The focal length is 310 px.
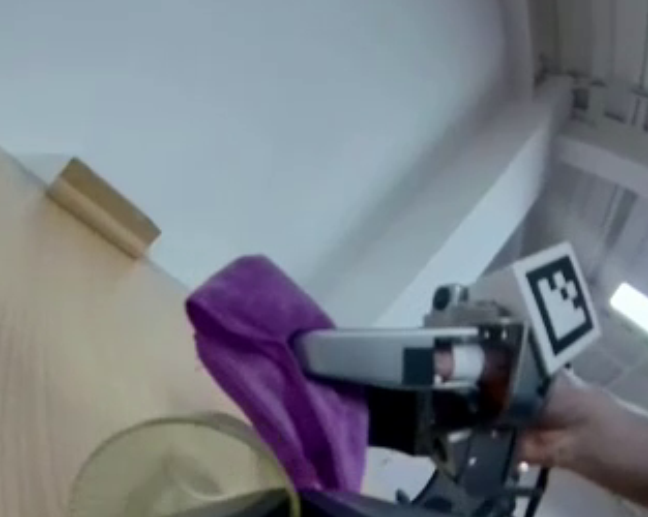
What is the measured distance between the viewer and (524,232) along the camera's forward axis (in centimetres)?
241.1

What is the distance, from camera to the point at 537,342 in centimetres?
16.1

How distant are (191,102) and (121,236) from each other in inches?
13.82

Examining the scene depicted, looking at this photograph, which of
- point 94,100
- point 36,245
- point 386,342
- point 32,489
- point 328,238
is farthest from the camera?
point 328,238

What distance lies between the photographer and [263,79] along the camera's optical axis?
76.2 cm

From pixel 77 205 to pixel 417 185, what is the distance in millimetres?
1219

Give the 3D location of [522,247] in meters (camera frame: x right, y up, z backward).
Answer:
(1.688, 0.161, -2.550)

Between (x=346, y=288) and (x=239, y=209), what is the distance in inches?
21.94

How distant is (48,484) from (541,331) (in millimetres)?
263

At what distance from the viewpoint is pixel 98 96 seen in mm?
534

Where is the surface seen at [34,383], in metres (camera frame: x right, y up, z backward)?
(-0.161, -0.061, -0.118)

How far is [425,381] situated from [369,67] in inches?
40.69

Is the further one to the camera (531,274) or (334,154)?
(334,154)

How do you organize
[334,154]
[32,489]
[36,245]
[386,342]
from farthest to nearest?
[334,154] → [36,245] → [386,342] → [32,489]

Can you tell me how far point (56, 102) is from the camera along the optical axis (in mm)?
482

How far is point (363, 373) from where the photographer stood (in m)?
0.15

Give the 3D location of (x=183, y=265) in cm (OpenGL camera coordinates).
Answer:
(-38.4, -0.8, -80.8)

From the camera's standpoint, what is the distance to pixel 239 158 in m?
0.81

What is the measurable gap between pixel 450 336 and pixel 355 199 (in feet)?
3.33

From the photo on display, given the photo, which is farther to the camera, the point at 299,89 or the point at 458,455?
the point at 299,89

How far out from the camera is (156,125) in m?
0.64

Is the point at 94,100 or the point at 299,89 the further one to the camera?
the point at 299,89

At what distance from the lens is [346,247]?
1.22 m
